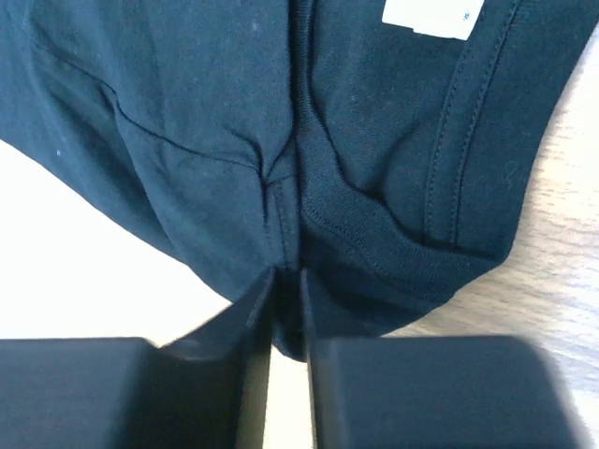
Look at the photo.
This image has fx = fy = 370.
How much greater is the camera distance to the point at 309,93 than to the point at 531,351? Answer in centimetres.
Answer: The point at 309,93 sits 9.8 centimeters further back.
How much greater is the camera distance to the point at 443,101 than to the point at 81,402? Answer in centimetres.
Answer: The point at 443,101 sits 8.0 centimeters further back.
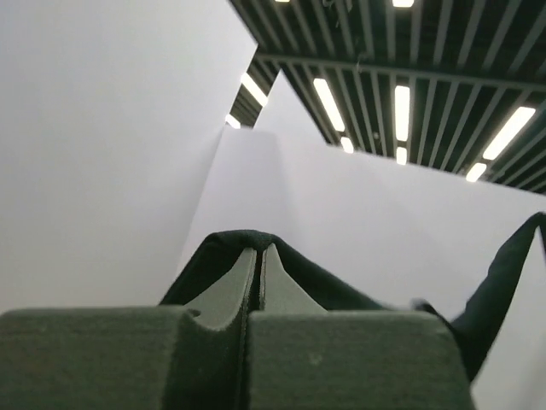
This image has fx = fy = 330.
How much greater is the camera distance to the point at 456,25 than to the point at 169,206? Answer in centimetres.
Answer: The point at 456,25 sits 94.6 centimeters further back.
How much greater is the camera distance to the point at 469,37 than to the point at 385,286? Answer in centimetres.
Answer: The point at 469,37 sits 110.3 centimeters further back.
